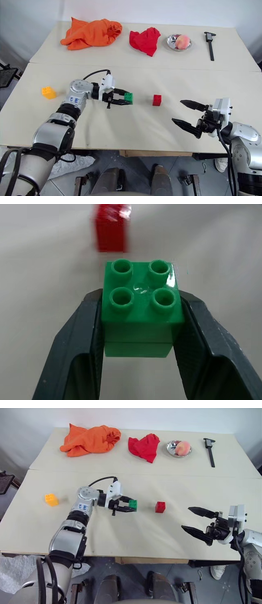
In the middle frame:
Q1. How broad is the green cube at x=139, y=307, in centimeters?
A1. I'd estimate 3.1 centimeters.

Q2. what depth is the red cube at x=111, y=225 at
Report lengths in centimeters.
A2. That's 17.9 centimeters.

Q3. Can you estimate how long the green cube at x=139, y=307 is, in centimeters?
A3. Roughly 4.5 centimeters at its longest.

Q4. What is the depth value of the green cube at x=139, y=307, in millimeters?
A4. About 78 millimeters.

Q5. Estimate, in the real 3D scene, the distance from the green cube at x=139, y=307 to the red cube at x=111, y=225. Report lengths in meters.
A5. About 0.120 meters.

